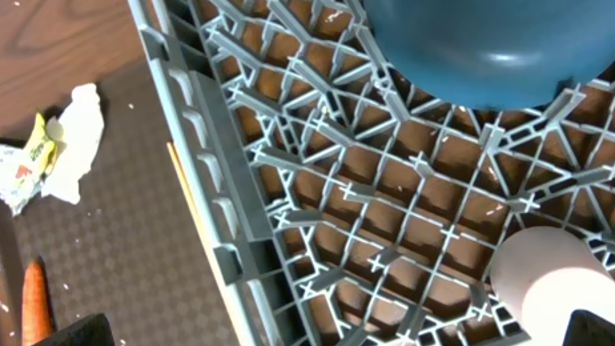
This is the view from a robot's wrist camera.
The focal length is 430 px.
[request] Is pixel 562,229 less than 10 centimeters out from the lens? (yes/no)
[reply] no
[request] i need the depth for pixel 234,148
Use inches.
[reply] Roughly 16.0 inches from the viewpoint.
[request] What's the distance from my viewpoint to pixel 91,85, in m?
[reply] Looks like 0.476 meters.
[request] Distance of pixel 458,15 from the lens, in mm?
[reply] 275 millimeters, roughly.
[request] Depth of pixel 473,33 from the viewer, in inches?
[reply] The camera is 10.7 inches from pixel 473,33.
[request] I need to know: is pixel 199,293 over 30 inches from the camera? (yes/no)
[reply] no
